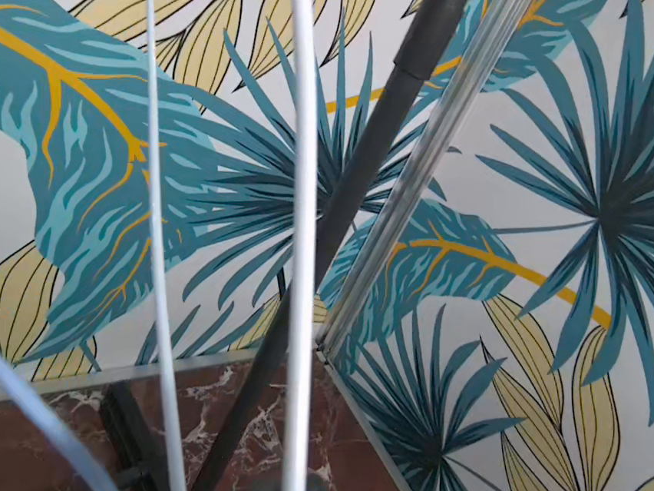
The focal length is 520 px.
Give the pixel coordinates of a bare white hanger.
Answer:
(305, 140)

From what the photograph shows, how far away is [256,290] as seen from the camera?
2.719ft

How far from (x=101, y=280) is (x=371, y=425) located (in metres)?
0.532

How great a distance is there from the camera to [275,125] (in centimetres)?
64.8

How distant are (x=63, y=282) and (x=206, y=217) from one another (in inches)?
7.53

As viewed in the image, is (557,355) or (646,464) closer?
(646,464)

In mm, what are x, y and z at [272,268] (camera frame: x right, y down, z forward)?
(-90, 32, 815)

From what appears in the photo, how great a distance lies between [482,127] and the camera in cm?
76.2

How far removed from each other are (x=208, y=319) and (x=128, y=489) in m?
0.254

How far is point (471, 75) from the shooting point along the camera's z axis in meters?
0.752

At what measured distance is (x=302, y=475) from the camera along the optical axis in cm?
8.1

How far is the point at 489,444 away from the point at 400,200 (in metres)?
0.355

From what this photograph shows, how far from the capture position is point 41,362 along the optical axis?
2.196 feet

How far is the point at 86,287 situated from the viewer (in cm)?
63.8

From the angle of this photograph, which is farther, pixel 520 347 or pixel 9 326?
pixel 520 347

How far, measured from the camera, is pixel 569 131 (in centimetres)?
66.6

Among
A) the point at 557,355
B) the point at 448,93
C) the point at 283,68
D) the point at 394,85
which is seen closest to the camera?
the point at 394,85

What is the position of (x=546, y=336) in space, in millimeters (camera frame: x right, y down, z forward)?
(277, 106, 697)
